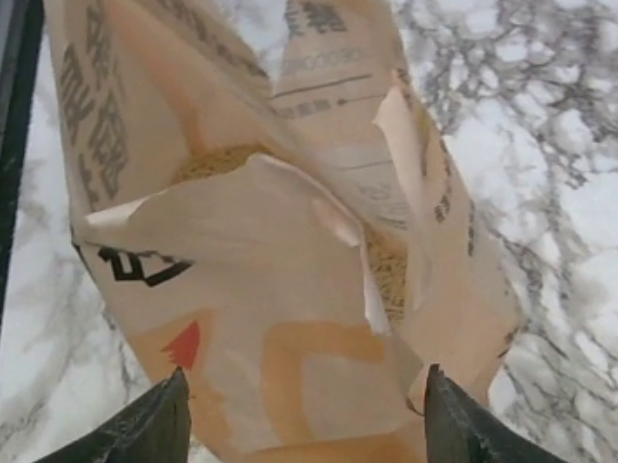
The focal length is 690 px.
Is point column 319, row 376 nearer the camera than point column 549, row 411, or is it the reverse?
point column 319, row 376
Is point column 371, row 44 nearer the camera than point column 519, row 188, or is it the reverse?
point column 371, row 44
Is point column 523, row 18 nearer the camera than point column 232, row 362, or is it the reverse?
point column 232, row 362
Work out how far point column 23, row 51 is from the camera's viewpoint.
617 millimetres
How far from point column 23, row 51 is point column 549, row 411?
530 millimetres
